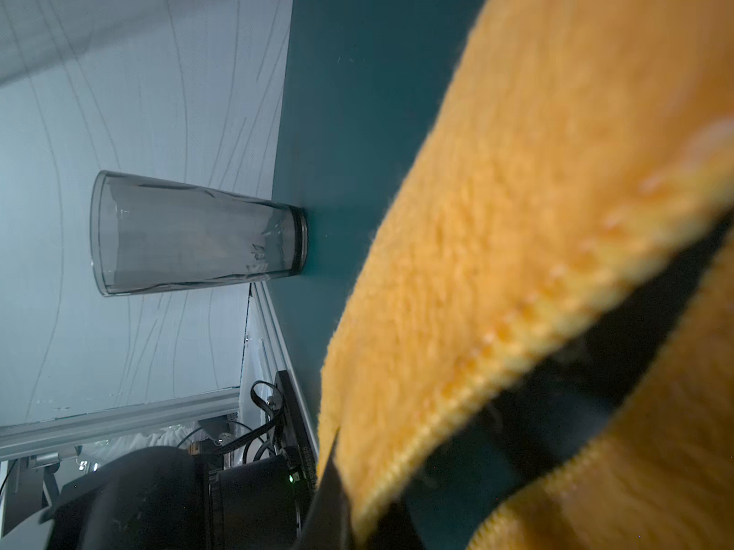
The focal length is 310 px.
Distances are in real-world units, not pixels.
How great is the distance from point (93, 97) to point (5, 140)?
0.089 meters

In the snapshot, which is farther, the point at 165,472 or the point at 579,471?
the point at 165,472

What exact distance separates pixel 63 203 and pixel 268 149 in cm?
23.6

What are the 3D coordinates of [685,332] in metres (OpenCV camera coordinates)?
(0.059, 0.010, 0.061)

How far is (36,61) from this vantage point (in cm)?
27.0

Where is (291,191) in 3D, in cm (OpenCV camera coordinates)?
(-7.4, -7.7, 29.8)

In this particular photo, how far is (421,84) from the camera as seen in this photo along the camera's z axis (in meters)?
0.134

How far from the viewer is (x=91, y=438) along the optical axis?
18.39 inches

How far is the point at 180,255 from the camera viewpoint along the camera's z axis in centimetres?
21.1

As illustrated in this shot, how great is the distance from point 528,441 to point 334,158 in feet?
0.606

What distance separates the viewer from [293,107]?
29.4cm

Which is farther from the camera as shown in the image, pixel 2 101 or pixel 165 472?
pixel 2 101

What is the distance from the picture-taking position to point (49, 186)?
31.7cm

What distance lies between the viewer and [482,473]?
10.8 centimetres

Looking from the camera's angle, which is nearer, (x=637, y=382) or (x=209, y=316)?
(x=637, y=382)

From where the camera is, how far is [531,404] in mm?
93
